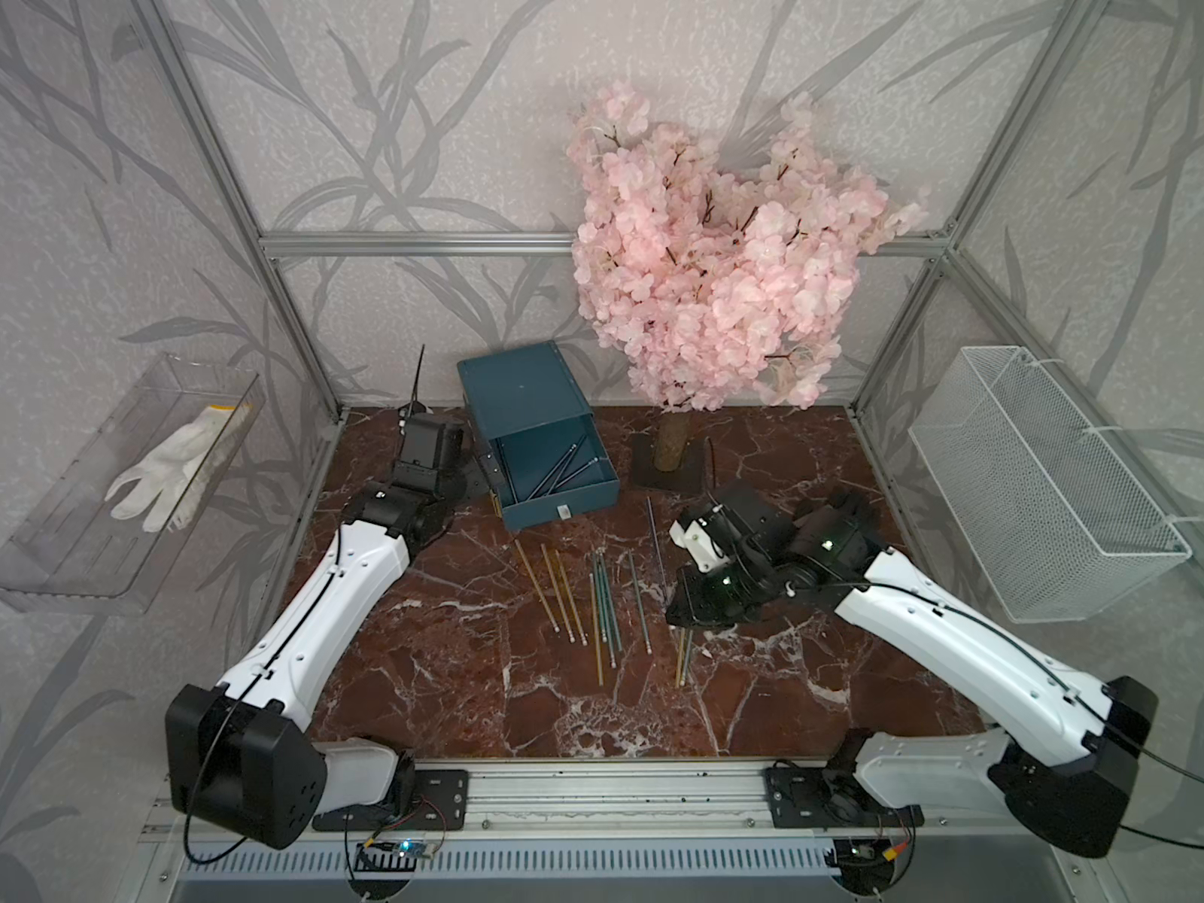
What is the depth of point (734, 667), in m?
0.869
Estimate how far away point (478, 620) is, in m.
0.915
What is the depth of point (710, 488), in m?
1.089
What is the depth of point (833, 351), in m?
0.689
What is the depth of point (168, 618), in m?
0.787
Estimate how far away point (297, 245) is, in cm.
95.0
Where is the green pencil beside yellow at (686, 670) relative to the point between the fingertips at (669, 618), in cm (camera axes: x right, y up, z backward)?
5.3, -12.8, -15.4
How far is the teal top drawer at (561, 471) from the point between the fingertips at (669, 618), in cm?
30.7
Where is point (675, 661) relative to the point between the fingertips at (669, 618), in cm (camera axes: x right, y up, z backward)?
3.8, -11.7, -16.3
